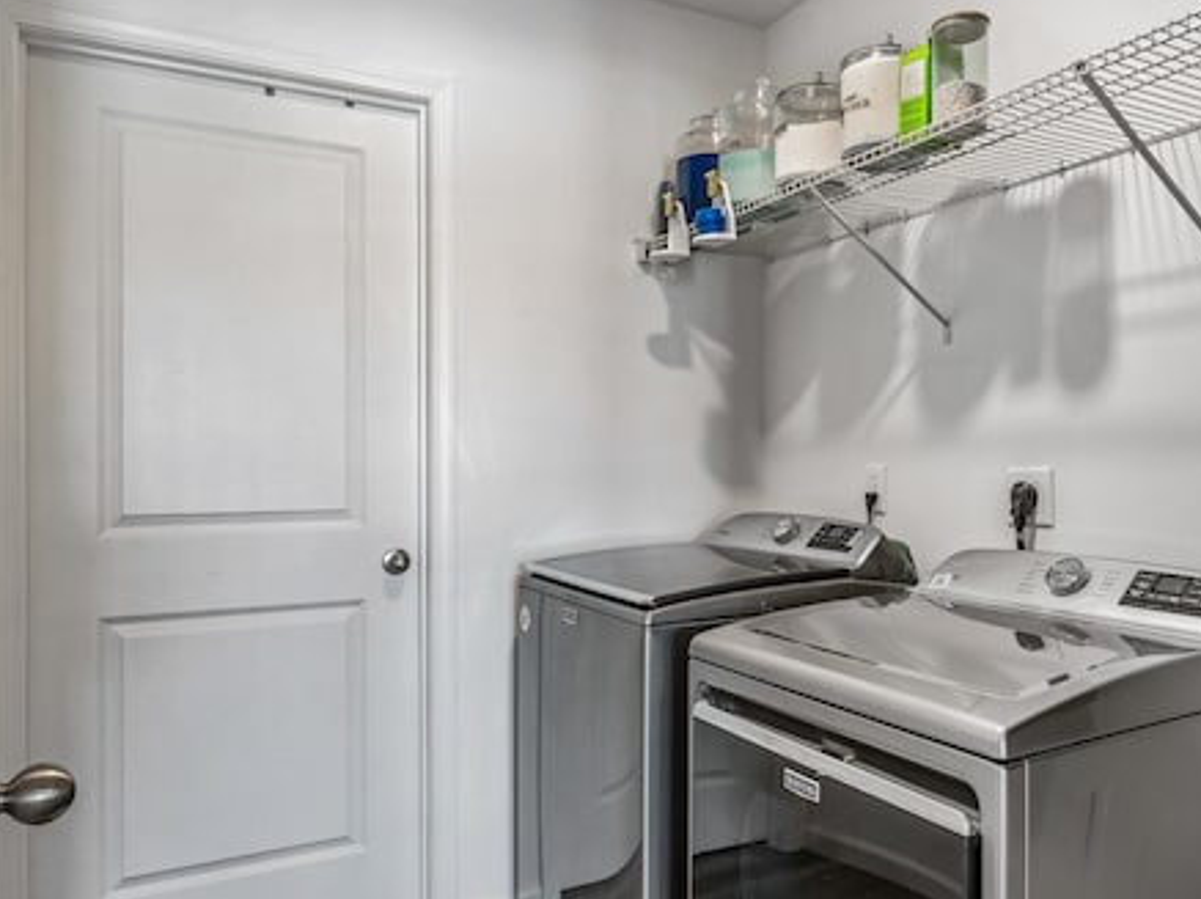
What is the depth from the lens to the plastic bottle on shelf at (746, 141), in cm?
223.8
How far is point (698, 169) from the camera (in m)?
2.273
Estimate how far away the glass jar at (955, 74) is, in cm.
167.4
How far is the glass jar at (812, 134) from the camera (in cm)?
194.3
